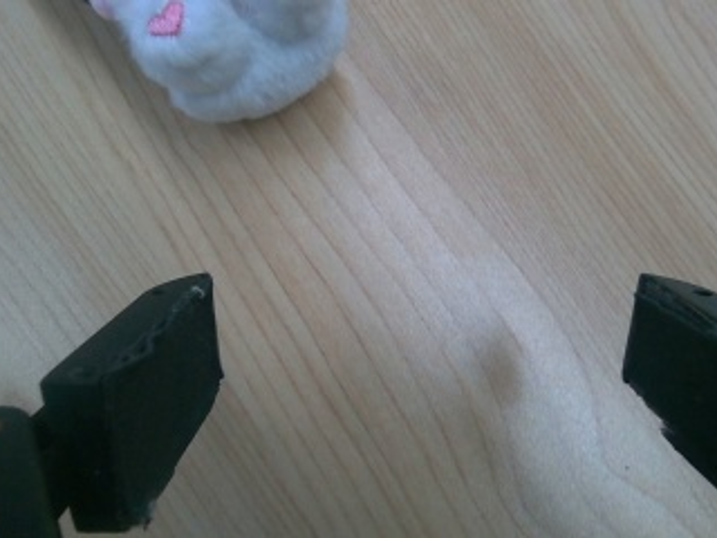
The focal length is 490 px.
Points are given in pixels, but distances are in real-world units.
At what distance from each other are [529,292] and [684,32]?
0.346 feet

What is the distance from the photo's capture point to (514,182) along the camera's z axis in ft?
0.47

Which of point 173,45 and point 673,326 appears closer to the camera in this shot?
point 673,326

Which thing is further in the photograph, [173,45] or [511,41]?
[511,41]

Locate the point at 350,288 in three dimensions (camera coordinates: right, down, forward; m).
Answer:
(-0.002, 0.005, 0.138)

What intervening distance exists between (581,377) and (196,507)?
0.356 feet

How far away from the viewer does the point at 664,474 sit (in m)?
0.13

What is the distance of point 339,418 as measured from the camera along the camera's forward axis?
0.429 ft

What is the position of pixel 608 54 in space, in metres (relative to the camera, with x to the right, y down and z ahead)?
(0.081, -0.070, 0.154)

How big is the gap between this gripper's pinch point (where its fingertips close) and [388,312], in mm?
26

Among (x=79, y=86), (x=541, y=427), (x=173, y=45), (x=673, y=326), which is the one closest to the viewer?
(x=673, y=326)

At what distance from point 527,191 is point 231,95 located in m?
0.09

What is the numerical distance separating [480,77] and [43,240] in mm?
139

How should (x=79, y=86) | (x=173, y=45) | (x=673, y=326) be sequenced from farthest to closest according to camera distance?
(x=79, y=86) → (x=173, y=45) → (x=673, y=326)

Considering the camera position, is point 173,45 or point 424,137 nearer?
point 173,45

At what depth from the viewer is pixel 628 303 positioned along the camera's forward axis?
13.7cm

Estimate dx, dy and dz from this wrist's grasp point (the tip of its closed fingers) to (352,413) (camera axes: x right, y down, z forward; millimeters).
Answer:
(-15, 32, 19)

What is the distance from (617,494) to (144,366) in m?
0.12

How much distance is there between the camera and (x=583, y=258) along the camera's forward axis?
0.459 ft

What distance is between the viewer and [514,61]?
0.15 meters

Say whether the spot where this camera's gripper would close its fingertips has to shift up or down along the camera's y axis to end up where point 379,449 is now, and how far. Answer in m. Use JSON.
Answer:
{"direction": "down", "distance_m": 0.042}

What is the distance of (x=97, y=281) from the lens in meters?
0.14

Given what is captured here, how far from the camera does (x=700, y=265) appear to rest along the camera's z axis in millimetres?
140

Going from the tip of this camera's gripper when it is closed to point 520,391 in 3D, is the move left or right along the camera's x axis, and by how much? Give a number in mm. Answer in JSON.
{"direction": "right", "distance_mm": 31}

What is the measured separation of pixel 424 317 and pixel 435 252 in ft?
0.06

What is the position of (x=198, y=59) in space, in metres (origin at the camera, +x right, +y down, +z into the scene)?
(-0.034, -0.045, 0.105)

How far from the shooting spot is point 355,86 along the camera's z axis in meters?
0.15
